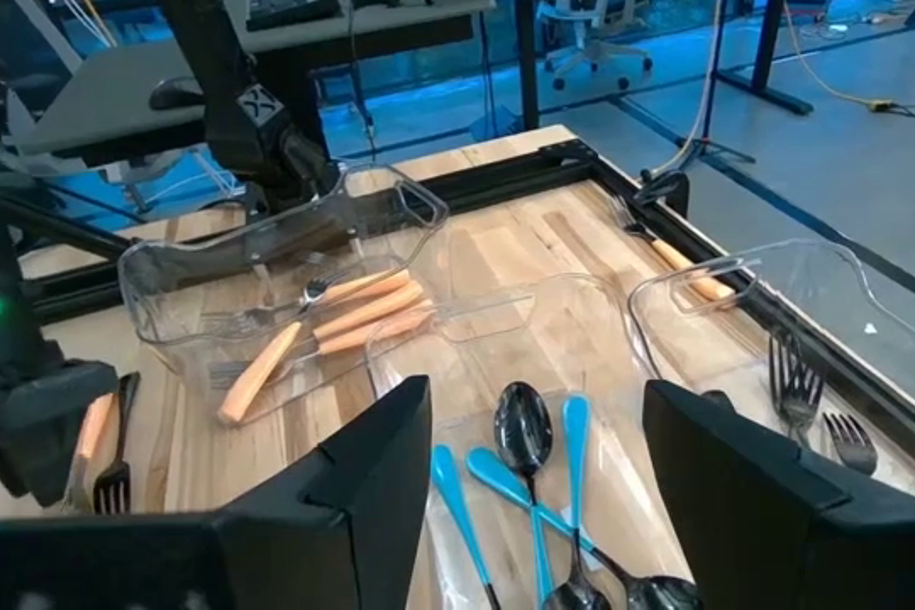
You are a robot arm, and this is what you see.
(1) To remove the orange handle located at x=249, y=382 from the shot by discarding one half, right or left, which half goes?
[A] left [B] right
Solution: A
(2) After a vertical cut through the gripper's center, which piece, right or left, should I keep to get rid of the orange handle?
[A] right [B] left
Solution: A
